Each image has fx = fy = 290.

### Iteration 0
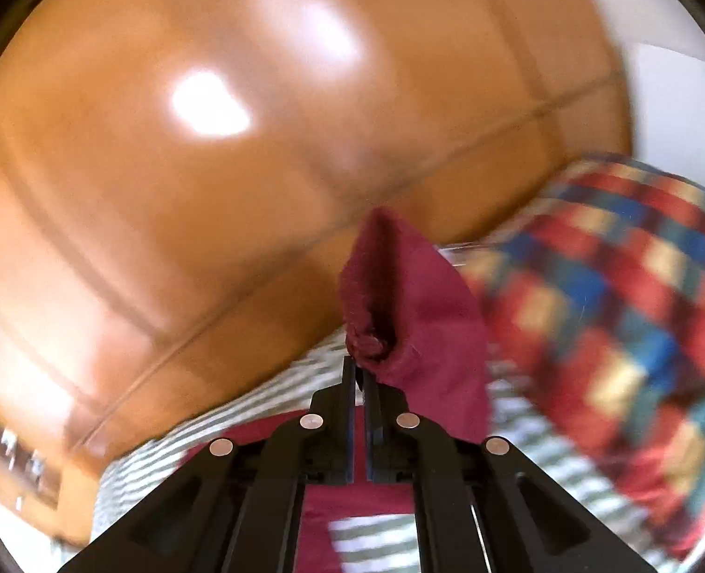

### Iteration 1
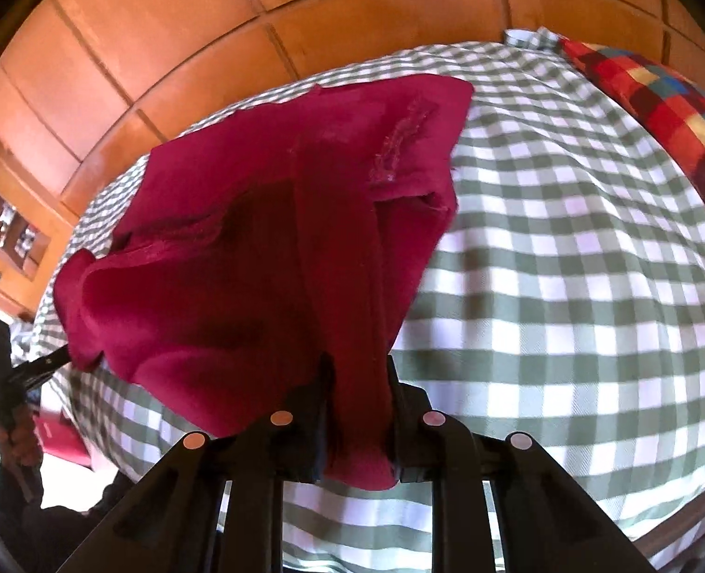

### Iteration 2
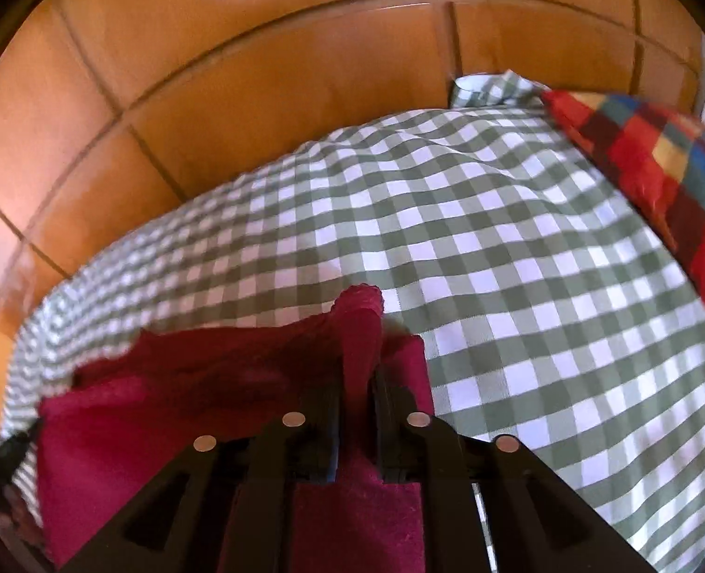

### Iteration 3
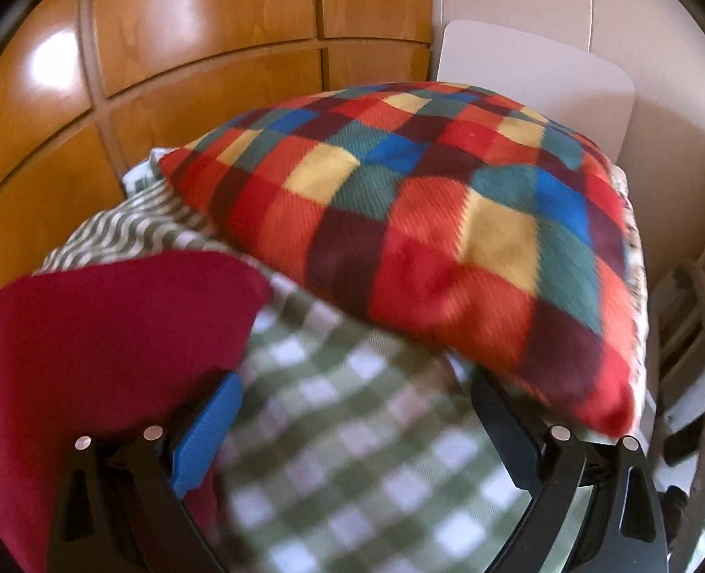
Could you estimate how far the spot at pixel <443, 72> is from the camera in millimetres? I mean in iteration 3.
About 577 mm from the camera.

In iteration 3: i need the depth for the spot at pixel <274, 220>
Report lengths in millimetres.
153 mm, roughly.

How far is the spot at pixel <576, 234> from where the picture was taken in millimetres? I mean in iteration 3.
105 mm or so.

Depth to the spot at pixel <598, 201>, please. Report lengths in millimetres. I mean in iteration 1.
Looks like 129 mm.

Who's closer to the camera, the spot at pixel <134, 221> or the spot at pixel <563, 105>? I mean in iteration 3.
Looks like the spot at pixel <134, 221>.

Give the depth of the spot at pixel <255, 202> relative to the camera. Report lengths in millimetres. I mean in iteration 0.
It's 365 mm away.

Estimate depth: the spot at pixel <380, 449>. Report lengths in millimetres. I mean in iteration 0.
Somewhere near 72 mm.

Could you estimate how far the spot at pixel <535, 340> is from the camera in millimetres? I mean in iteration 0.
The depth is 238 mm.

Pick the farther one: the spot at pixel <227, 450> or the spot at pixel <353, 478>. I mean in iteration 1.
The spot at pixel <353, 478> is more distant.

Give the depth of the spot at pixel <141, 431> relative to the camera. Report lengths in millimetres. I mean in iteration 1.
157 mm.

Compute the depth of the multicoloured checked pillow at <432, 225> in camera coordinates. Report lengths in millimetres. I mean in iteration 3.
Its depth is about 123 mm.

